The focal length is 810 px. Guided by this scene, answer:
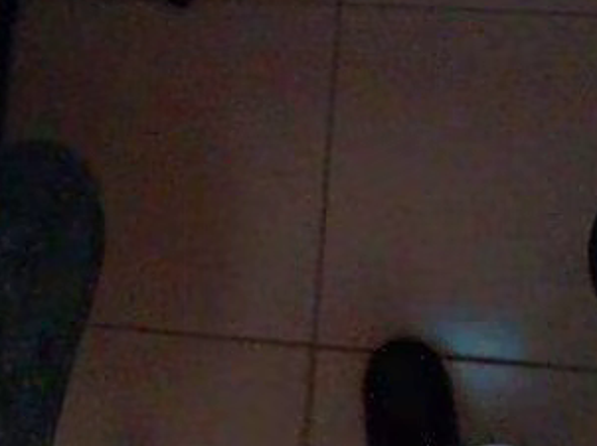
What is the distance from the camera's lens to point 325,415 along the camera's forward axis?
27.40 inches

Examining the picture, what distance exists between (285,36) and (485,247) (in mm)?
250

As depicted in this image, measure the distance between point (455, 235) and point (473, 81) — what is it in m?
0.132

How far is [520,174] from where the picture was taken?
66.2 cm

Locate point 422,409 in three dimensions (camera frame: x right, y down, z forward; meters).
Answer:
(0.099, 0.149, 0.657)

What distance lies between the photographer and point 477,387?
68.4 centimetres

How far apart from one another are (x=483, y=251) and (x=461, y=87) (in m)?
0.140

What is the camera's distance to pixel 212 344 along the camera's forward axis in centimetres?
70.9

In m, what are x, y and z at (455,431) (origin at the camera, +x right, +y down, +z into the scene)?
(0.127, 0.167, 0.661)

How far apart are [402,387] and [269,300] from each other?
0.426 ft

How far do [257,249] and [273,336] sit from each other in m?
0.076

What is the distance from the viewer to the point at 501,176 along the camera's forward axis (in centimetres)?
66.4

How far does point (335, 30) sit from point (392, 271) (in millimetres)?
214

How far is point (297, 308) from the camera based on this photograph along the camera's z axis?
0.685 m

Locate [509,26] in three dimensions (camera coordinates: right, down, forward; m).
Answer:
(0.180, -0.168, 0.674)

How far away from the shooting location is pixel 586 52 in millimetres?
666

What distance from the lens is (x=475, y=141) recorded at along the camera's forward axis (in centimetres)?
66.9

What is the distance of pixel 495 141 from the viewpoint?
66.8 cm
